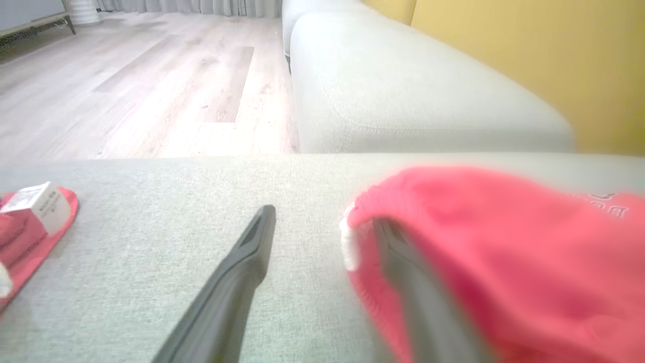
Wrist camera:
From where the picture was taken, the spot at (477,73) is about 58.8 cm away.
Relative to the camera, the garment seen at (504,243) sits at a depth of 11.0 cm.
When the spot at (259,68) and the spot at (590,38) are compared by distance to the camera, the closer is the spot at (590,38).
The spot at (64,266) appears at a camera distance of 14.9 cm.
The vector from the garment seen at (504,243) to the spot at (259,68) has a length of 171.4 cm.
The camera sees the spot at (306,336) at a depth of 12.8 cm.
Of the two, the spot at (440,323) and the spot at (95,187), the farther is the spot at (95,187).
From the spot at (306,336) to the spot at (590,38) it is 82.5 cm.
